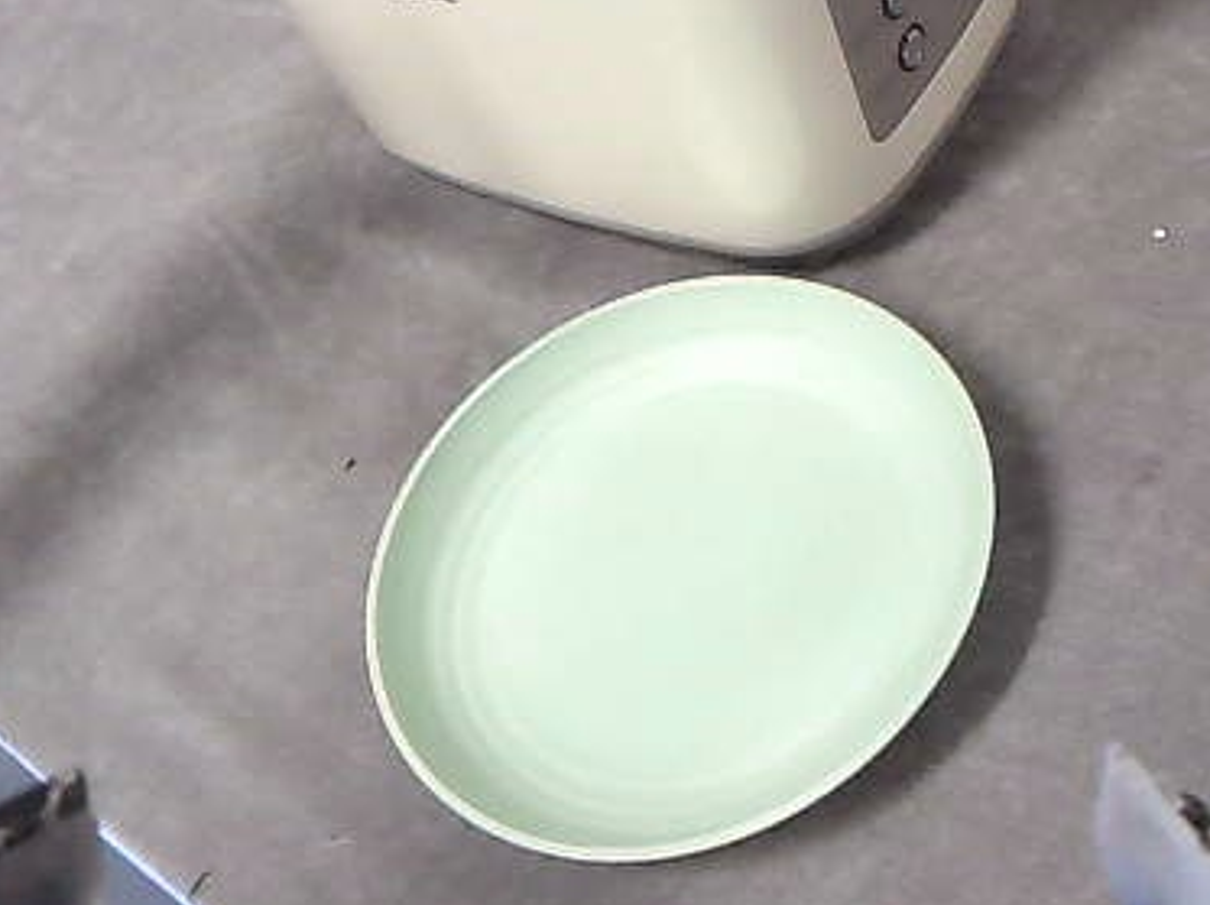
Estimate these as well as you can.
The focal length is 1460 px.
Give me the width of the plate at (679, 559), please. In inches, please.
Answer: To fit around the plate at (679, 559), the fingers should spread 8 inches.
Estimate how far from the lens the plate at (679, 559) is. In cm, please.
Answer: The plate at (679, 559) lies at roughly 46 centimeters from the camera.
